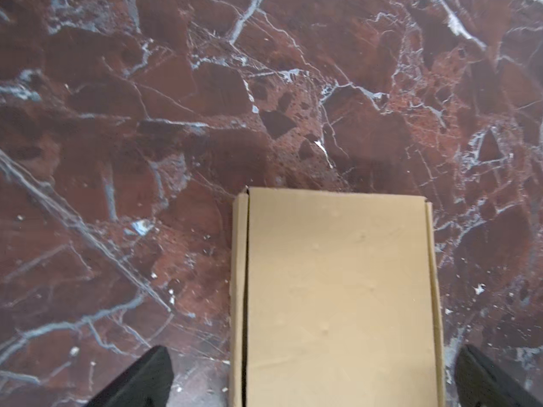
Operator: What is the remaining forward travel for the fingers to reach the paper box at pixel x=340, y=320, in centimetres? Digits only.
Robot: 7.9
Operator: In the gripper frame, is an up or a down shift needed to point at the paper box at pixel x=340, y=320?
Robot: down
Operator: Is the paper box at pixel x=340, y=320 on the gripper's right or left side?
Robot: right
